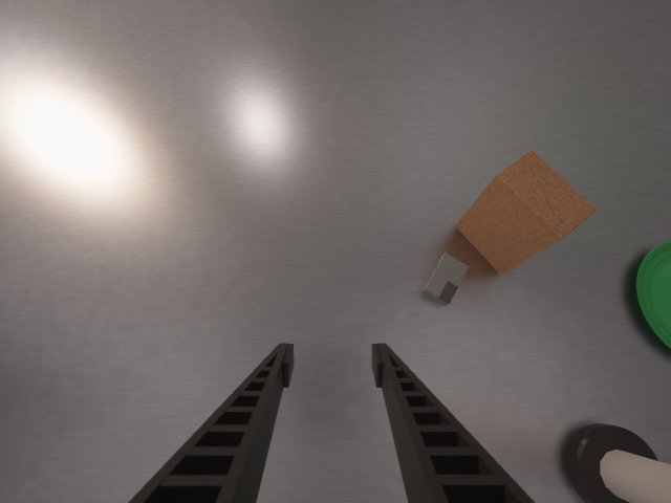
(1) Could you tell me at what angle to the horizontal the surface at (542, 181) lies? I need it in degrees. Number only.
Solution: 0
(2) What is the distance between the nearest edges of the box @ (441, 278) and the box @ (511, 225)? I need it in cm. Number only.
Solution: 3.2
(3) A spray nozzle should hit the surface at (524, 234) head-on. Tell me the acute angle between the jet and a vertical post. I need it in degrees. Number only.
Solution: 90
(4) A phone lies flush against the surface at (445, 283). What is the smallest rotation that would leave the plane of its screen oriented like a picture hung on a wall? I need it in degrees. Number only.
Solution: 90
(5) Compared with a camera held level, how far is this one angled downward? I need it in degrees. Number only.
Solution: 71
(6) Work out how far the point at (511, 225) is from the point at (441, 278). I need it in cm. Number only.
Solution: 10.0
